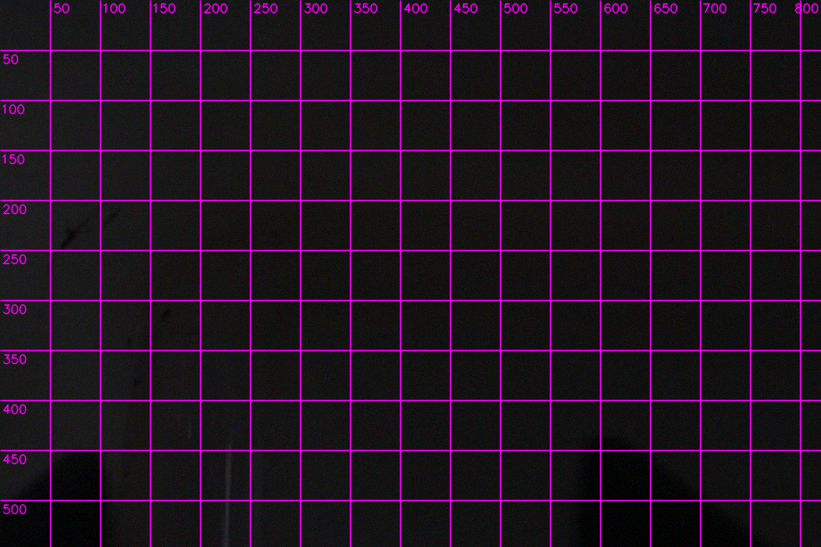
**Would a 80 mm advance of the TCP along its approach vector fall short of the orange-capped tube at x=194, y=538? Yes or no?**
Yes.

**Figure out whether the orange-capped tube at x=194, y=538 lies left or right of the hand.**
left

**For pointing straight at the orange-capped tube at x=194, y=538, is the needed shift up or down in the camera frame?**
down

